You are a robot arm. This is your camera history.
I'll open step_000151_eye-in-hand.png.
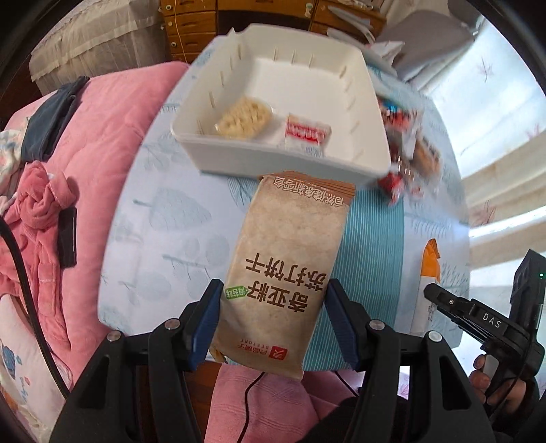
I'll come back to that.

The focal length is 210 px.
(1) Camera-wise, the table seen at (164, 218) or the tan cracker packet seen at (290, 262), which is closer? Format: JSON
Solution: {"value": "tan cracker packet"}
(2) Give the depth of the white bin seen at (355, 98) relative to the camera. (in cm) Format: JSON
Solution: {"value_cm": 29.6}
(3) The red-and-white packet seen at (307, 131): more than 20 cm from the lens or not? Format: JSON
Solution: {"value": true}
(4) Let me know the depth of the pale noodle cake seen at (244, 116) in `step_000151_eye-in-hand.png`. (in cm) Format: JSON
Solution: {"value_cm": 26.4}
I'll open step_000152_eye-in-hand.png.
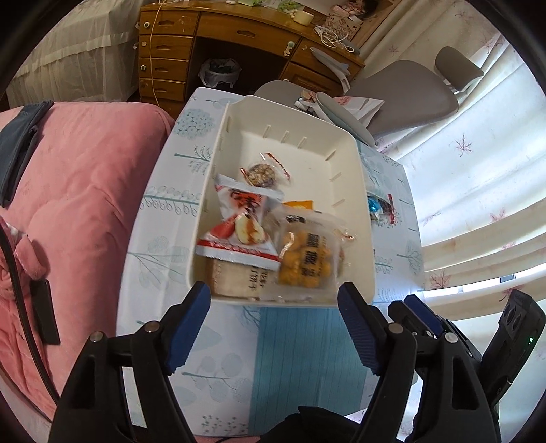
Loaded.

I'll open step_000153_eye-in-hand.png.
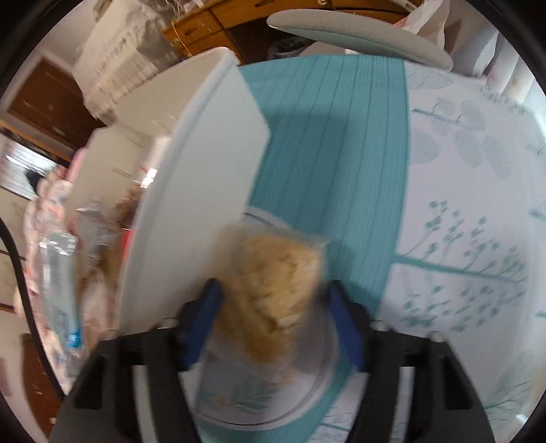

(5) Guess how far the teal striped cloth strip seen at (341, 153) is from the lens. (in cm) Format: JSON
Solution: {"value_cm": 13.9}
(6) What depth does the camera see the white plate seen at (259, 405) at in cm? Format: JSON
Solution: {"value_cm": 11.4}
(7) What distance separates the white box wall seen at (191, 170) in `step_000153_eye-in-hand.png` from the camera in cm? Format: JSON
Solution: {"value_cm": 9.9}
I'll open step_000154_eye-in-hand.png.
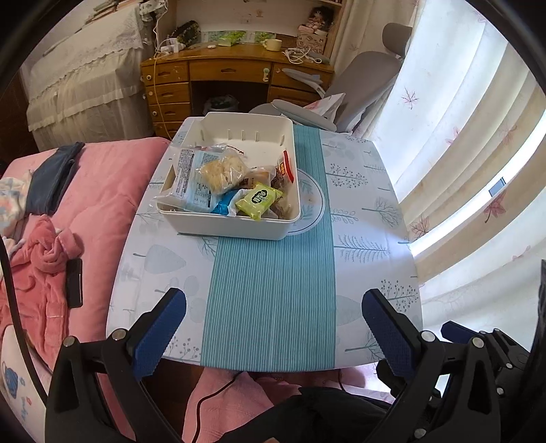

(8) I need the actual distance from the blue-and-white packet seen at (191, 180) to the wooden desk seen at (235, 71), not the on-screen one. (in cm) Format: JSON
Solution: {"value_cm": 105.6}
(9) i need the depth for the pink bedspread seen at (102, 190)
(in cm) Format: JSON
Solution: {"value_cm": 56.8}
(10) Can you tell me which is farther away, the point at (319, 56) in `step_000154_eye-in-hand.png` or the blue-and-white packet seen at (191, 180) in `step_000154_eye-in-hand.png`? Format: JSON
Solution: {"value": "point at (319, 56) in `step_000154_eye-in-hand.png`"}
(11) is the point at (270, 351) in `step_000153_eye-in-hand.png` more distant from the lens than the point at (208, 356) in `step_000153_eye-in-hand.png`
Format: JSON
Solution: {"value": false}
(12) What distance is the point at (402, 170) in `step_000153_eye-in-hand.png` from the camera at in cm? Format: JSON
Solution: {"value_cm": 12.0}
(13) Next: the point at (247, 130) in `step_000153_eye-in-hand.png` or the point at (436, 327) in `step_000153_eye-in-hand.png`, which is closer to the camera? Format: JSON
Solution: {"value": "point at (436, 327) in `step_000153_eye-in-hand.png`"}
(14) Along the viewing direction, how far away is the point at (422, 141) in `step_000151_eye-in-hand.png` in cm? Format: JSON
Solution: {"value_cm": 28.7}
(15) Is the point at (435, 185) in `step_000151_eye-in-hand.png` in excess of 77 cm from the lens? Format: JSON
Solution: {"value": false}
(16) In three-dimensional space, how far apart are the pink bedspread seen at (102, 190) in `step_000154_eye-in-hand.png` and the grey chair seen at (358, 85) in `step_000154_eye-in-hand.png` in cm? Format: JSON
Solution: {"value_cm": 107.9}
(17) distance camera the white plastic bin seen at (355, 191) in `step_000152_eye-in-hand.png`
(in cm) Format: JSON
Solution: {"value_cm": 34.6}
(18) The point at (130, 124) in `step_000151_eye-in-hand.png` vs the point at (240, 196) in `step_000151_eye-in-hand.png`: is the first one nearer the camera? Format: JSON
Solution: {"value": false}
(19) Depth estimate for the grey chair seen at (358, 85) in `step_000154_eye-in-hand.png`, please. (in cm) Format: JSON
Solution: {"value_cm": 66.1}
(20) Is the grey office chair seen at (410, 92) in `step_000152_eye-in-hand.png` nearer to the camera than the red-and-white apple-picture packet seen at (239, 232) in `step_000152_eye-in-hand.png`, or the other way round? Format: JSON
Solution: {"value": "red-and-white apple-picture packet"}
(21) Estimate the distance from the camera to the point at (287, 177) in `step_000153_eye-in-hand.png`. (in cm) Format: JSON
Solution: {"value_cm": 15.0}
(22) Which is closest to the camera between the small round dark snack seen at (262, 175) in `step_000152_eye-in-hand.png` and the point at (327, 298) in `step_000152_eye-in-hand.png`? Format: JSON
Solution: {"value": "point at (327, 298) in `step_000152_eye-in-hand.png`"}
